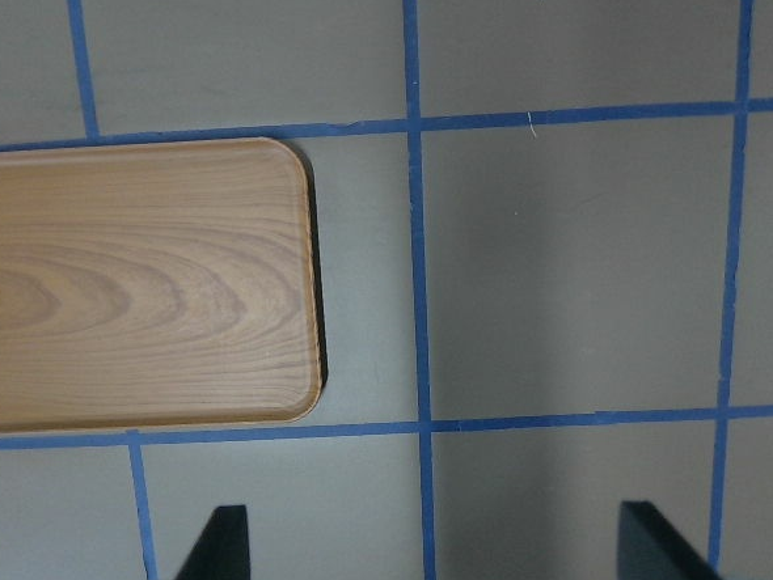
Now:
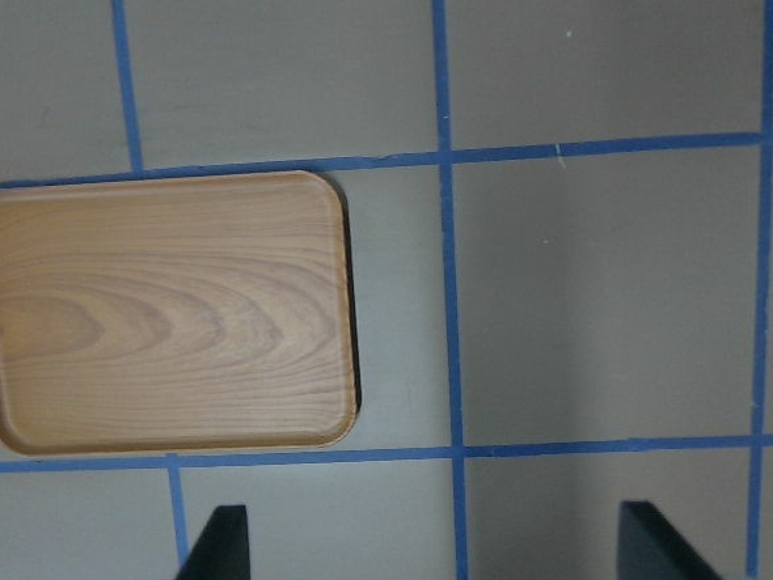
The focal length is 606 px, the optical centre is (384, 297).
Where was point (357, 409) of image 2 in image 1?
[322, 383]
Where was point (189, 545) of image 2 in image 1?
[153, 522]
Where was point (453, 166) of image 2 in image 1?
[422, 134]
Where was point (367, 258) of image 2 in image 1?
[333, 229]
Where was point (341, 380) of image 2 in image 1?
[306, 354]
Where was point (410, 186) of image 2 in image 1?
[377, 155]
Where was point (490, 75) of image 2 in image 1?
[460, 39]
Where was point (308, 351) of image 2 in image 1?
[273, 325]
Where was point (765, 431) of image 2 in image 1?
[731, 404]
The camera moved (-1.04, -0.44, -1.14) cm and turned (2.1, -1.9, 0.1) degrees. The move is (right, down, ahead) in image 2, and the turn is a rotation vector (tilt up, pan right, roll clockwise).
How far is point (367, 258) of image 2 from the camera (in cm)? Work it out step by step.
Same point in image 1: (333, 229)
Lens distortion: small
Corrected for the turn = (333, 229) rotated by (-2.1, 1.9, -0.1) degrees = (353, 252)
Shift in x = 353 - 367 = -14 px
Pixels from centre = 353 - 384 = -31 px
Depth = (focal length × move right - pixels from centre × move ahead) / shift = (606 × (-1.04) - (-31) × (-1.14)) / (-14) = (-630.24 - 35.34) / (-14) = -665.58 / (-14) = 47.5 cm
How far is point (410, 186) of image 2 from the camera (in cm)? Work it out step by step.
Same point in image 1: (377, 155)
Lens distortion: small
Corrected for the turn = (377, 155) rotated by (-2.1, 1.9, -0.1) degrees = (397, 178)
Shift in x = 397 - 410 = -13 px
Pixels from centre = 397 - 384 = 13 px
Depth = (focal length × move right - pixels from centre × move ahead) / shift = (606 × (-1.04) - 13 × (-1.14)) / (-13) = (-630.24 - (-14.82)) / (-13) = -615.42 / (-13) = 47.3 cm
